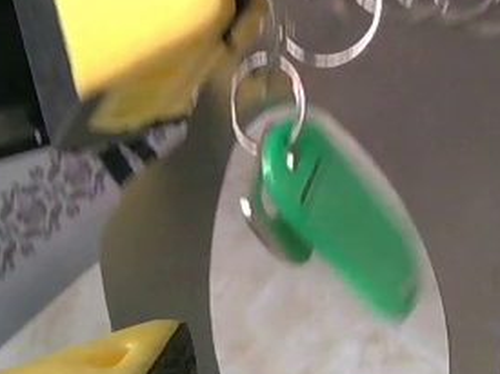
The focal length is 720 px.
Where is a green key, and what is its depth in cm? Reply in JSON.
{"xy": [333, 206], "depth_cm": 13.2}
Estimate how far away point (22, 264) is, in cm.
74.3
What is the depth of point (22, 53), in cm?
18.4
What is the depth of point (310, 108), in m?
0.13
